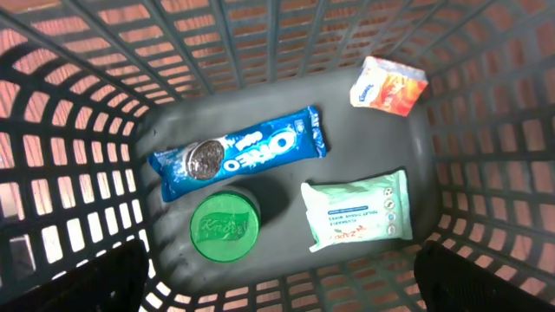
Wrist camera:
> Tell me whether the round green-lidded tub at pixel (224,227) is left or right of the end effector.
Hmm, left.
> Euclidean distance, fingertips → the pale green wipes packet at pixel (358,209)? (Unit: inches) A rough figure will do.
It's 10 in.
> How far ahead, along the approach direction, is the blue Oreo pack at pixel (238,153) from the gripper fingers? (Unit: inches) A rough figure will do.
9 in ahead.
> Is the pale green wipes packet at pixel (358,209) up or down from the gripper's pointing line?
Move down.
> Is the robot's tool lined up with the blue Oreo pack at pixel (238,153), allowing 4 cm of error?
no
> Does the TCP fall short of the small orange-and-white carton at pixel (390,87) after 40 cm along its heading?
no
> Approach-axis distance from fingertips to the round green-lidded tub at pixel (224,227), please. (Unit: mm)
Roughly 137 mm.
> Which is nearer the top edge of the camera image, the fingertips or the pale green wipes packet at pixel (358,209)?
The pale green wipes packet at pixel (358,209) is nearer the top of the camera image than the fingertips.
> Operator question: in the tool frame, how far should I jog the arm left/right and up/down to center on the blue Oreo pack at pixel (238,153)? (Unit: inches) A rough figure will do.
To center the blue Oreo pack at pixel (238,153) on the tool axis, the gripper moves 2 in to the left and 3 in down.
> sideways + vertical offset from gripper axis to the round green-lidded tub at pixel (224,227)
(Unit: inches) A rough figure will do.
You'd move 2 in to the left and 4 in down.
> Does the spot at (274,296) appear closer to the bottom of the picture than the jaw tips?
Yes.
